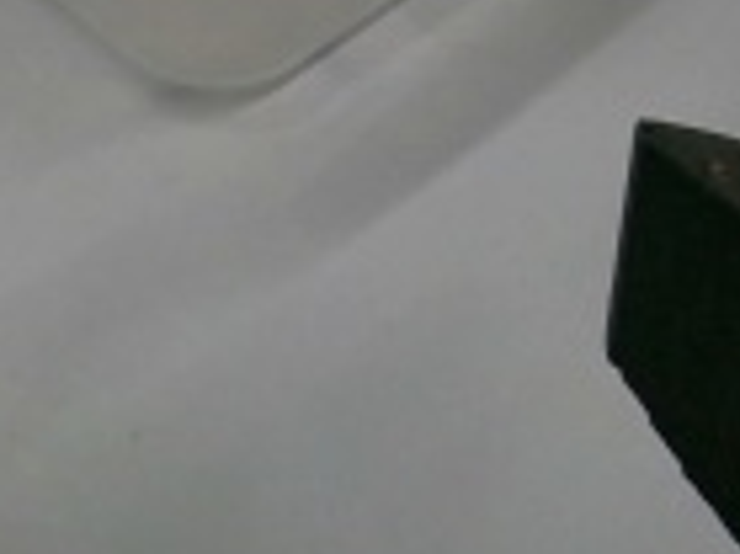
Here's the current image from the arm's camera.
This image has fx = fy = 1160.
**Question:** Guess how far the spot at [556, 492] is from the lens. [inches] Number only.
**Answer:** 7.1

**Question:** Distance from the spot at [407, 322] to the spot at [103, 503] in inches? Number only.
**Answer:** 2.2

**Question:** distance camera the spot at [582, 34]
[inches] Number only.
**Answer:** 9.1

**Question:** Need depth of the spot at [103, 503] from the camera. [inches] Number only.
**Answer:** 6.6

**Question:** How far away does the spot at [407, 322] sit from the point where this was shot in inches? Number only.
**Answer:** 7.6

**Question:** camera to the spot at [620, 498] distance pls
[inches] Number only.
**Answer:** 7.2

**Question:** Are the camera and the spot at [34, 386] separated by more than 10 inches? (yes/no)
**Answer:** no

